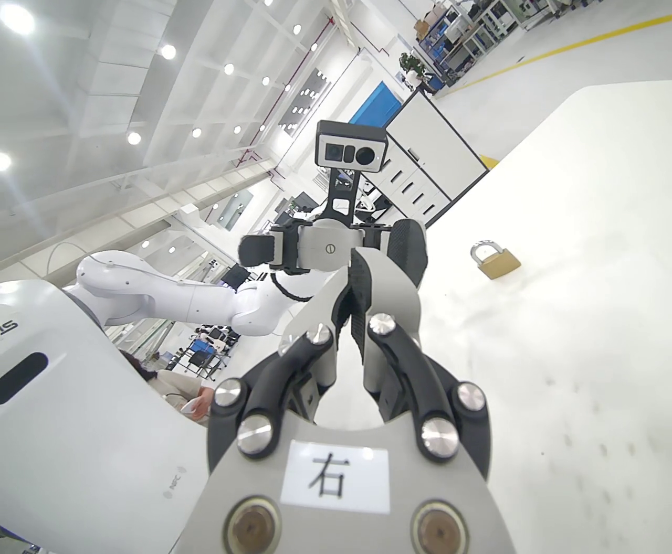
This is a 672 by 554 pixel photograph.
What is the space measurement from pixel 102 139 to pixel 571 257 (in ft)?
14.985

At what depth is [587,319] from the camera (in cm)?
22.7

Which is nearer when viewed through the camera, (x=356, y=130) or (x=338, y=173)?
(x=356, y=130)

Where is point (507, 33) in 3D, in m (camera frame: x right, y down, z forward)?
(2.865, -4.024, 4.182)

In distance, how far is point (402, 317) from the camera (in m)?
0.087

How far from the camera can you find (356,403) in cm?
45.2

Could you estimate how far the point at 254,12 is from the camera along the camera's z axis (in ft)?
11.498

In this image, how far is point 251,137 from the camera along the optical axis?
5.796 m

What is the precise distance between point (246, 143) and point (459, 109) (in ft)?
14.860

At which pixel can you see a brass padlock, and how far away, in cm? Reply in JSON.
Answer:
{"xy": [495, 261], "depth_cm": 34.1}

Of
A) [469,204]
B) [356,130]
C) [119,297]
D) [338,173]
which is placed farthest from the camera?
[469,204]

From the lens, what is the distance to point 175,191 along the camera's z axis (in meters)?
4.803

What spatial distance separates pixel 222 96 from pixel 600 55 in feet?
16.417

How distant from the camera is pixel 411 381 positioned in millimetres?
69

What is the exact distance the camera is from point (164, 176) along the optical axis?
4330 mm

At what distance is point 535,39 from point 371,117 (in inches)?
131.01

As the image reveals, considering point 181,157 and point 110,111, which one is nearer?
point 110,111

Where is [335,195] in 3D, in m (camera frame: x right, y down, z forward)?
(-0.009, -0.075, 0.287)
